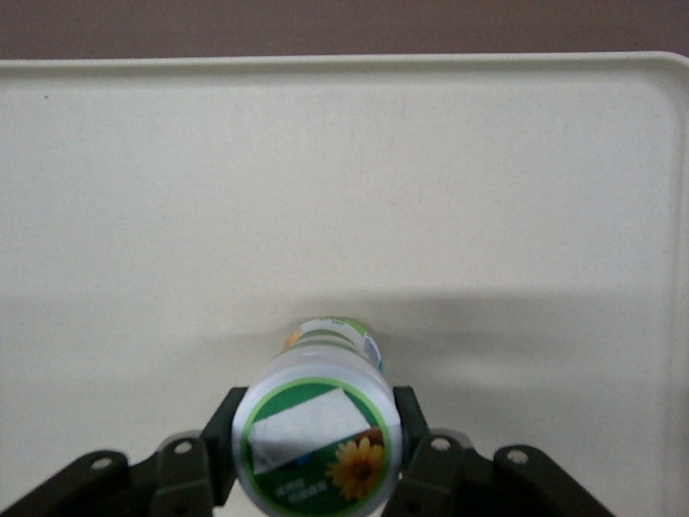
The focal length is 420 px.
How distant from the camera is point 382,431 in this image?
0.125 m

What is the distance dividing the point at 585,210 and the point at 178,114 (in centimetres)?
21.2

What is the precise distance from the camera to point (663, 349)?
0.211 meters

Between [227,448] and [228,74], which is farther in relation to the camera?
[228,74]

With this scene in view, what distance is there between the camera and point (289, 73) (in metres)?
0.207

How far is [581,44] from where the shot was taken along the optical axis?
20.3 cm

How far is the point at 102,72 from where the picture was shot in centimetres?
20.7

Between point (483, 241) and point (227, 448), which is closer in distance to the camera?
point (227, 448)

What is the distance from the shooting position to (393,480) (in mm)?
126

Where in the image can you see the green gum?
(320, 432)

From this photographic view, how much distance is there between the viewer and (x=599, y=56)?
0.200m

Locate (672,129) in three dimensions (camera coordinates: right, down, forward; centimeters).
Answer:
(15.9, -6.4, 20.3)

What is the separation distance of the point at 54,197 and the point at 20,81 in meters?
0.061

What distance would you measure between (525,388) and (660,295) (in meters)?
0.083

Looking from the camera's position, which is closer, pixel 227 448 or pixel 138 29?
pixel 227 448

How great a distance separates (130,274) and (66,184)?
0.188 ft

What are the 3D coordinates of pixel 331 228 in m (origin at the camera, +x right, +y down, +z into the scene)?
(-0.009, -0.015, 0.212)

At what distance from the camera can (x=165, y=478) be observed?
0.091 meters
